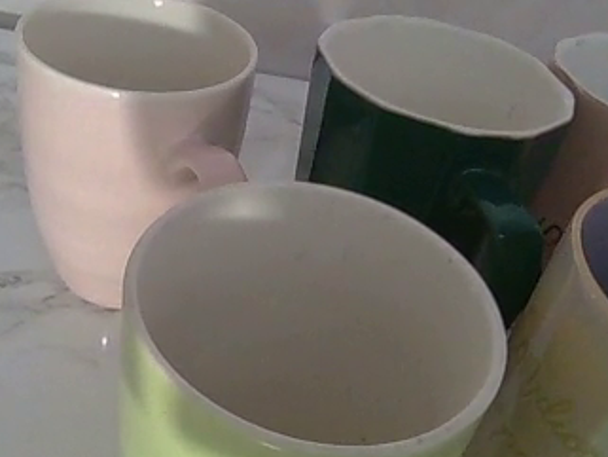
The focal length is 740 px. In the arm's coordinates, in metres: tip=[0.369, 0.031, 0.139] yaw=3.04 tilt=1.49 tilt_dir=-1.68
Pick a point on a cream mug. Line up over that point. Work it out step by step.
Cream mug: pixel (561, 452)
Spot straight below the gripper: below the picture
Offset right in the picture ≈ 0.075 m
Offset up in the picture ≈ 0.045 m
Picture right, in the arm's axes = (cos(yaw), sin(yaw)) = (cos(3.04), sin(3.04)) = (-0.995, 0.101)
Picture up, in the arm's axes = (-sin(yaw), cos(yaw)) = (-0.101, -0.995)
Move = offset right × picture right + offset up × picture up = 0.075 × (-0.995, 0.101) + 0.045 × (-0.101, -0.995) = (-0.079, -0.037) m
Target = tip + move = (0.369, 0.031) + (-0.079, -0.037) = (0.290, -0.006) m
Distance to move = √((-0.079)² + (-0.037)²) = 0.087 m
Lined up already (within 0.02 m)? 0.087 ≥ 0.02, so no
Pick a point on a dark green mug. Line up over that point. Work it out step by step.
Dark green mug: pixel (429, 148)
Spot straight below the gripper: below the picture
Offset right in the picture ≈ 0.051 m
Offset up in the picture ≈ 0.125 m
Picture right, in the arm's axes = (cos(yaw), sin(yaw)) = (cos(3.04), sin(3.04)) = (-0.995, 0.101)
Picture up, in the arm's axes = (-sin(yaw), cos(yaw)) = (-0.101, -0.995)
Move = offset right × picture right + offset up × picture up = 0.051 × (-0.995, 0.101) + 0.125 × (-0.101, -0.995) = (-0.063, -0.119) m
Target = tip + move = (0.369, 0.031) + (-0.063, -0.119) = (0.306, -0.088) m
Distance to move = √((-0.063)² + (-0.119)²) = 0.135 m
Lined up already (within 0.02 m)? 0.135 ≥ 0.02, so no
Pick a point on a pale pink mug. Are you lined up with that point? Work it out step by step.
Pale pink mug: pixel (135, 139)
Spot straight below the gripper: below the picture
Offset right in the picture ≈ -0.035 m
Offset up in the picture ≈ 0.135 m
Picture right, in the arm's axes = (cos(yaw), sin(yaw)) = (cos(3.04), sin(3.04)) = (-0.995, 0.101)
Picture up, in the arm's axes = (-sin(yaw), cos(yaw)) = (-0.101, -0.995)
Move = offset right × picture right + offset up × picture up = -0.035 × (-0.995, 0.101) + 0.135 × (-0.101, -0.995) = (0.021, -0.138) m
Target = tip + move = (0.369, 0.031) + (0.021, -0.138) = (0.390, -0.107) m
Distance to move = √(0.021² + (-0.138)²) = 0.140 m
Lined up (within 0.02 m)? 0.140 ≥ 0.02, so no
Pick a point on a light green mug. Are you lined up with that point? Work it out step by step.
Light green mug: pixel (296, 414)
Spot straight below the gripper: below the picture
Offset right in the picture ≈ 0.023 m
Offset up in the picture ≈ 0.087 m
Picture right, in the arm's axes = (cos(yaw), sin(yaw)) = (cos(3.04), sin(3.04)) = (-0.995, 0.101)
Picture up, in the arm's axes = (-sin(yaw), cos(yaw)) = (-0.101, -0.995)
Move = offset right × picture right + offset up × picture up = 0.023 × (-0.995, 0.101) + 0.087 × (-0.101, -0.995) = (-0.032, -0.084) m
Target = tip + move = (0.369, 0.031) + (-0.032, -0.084) = (0.337, -0.053) m
Distance to move = √((-0.032)² + (-0.084)²) = 0.090 m
Lined up (within 0.02 m)? 0.090 ≥ 0.02, so no
